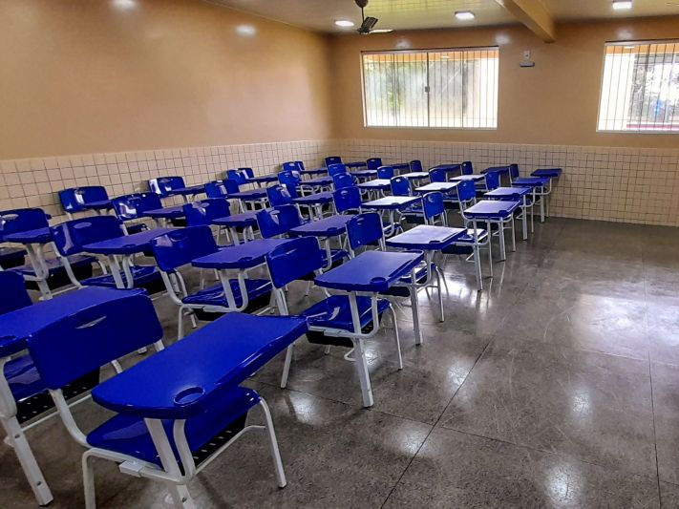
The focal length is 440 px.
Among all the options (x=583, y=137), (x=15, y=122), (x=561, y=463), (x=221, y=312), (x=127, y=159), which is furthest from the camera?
(x=583, y=137)

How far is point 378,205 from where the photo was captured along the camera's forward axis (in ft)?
14.6

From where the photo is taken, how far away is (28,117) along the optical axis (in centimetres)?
464

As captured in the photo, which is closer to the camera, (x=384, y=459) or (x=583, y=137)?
(x=384, y=459)

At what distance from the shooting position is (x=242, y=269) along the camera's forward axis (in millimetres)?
2661

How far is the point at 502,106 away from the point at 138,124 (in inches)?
218

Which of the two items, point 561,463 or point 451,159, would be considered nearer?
point 561,463

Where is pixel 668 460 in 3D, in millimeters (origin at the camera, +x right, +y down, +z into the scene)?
(1516, 949, 2002)

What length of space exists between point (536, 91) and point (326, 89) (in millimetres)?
3800

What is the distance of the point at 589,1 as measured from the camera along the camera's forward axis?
5.15m

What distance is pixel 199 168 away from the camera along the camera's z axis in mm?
6389

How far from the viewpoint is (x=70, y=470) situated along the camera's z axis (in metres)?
2.16

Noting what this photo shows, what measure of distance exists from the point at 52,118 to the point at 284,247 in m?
3.81

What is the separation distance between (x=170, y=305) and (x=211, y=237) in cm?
125

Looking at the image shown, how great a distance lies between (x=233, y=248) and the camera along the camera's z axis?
2972 millimetres

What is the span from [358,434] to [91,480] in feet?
3.91

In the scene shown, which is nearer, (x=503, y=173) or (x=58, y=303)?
(x=58, y=303)

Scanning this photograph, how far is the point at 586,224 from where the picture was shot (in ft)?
21.6

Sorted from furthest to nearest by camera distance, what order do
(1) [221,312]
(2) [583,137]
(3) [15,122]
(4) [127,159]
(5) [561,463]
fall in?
(2) [583,137]
(4) [127,159]
(3) [15,122]
(1) [221,312]
(5) [561,463]

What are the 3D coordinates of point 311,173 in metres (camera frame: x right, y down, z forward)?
(-0.46, -1.38, 7.54)

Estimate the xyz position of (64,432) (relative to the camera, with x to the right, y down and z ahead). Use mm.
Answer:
(-1494, 966, 2458)

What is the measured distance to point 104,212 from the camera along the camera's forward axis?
5.40 meters

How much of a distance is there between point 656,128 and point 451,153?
10.0 feet
